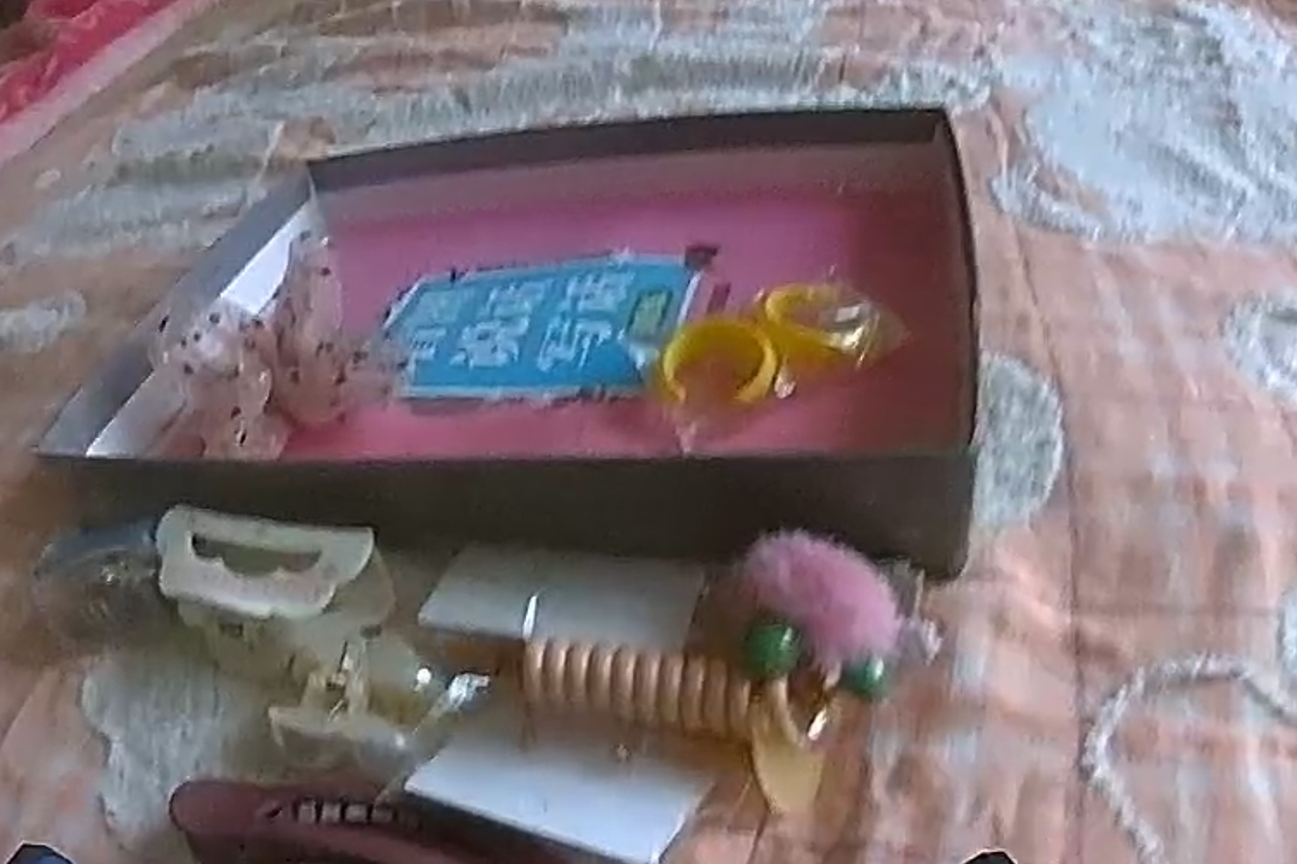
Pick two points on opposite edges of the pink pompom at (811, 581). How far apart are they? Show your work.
Real size ≈ 3.9 cm
Opposite edges: (767, 537), (888, 658)
Apparent size = √((888 - 767)² + (658 - 537)²) = 171 px
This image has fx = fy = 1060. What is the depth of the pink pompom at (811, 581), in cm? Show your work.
Depth = focal length · real size / apparent size = 1060 · 3.9 / 171 = 24.2 cm
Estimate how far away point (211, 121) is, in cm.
69.0
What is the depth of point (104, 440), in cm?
37.4
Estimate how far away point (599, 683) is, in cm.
24.1
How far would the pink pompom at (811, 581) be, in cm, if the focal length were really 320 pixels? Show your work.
Depth = focal length · real size / apparent size = 320 · 3.9 / 171 = 7.3 cm
